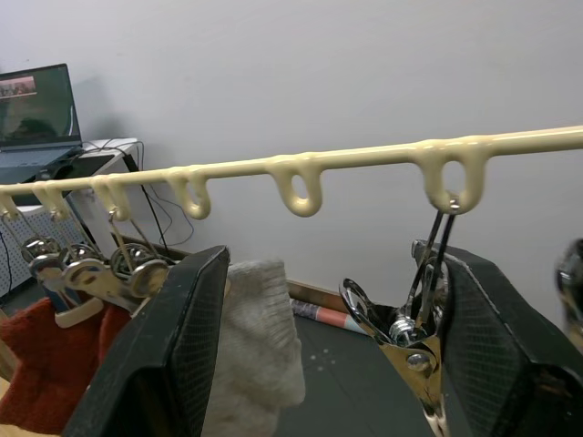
point <445, 271> camera depth - 9 cm.
range to point <189, 242> - 131 cm.
camera depth of point <551, 328> - 6 cm.
